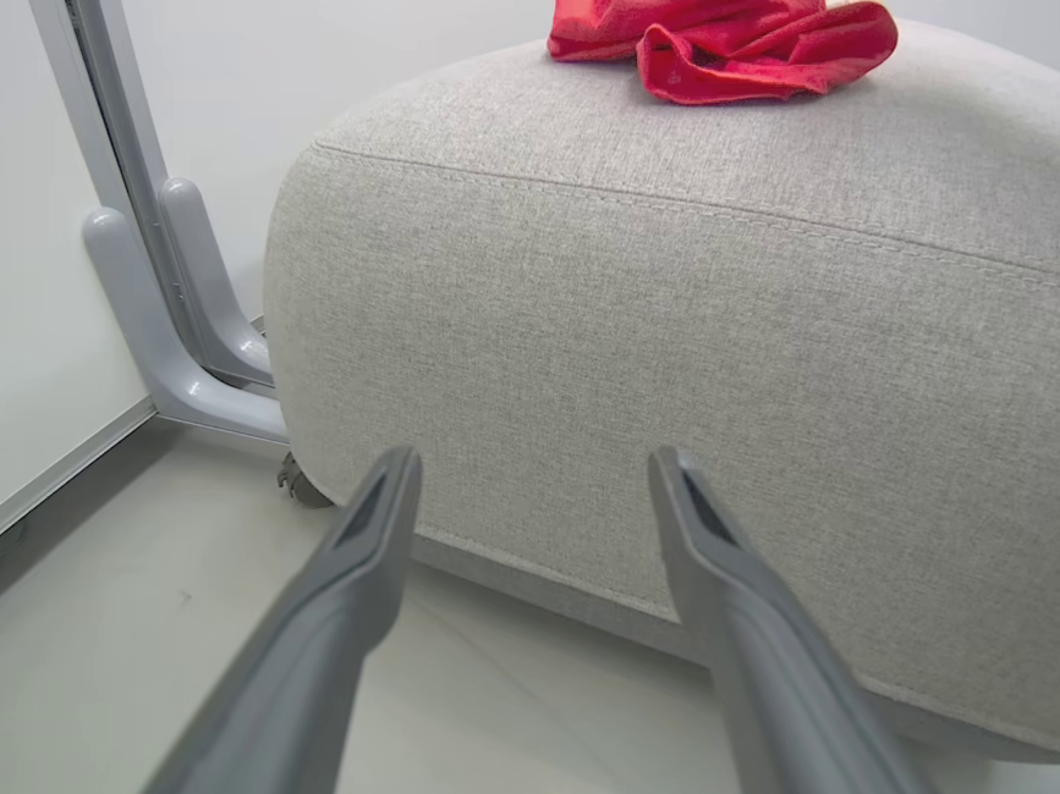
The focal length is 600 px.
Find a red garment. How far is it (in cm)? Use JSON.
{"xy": [725, 50], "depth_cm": 27.3}
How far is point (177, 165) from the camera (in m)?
0.506
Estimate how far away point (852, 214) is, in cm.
22.1
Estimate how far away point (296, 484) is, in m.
0.535
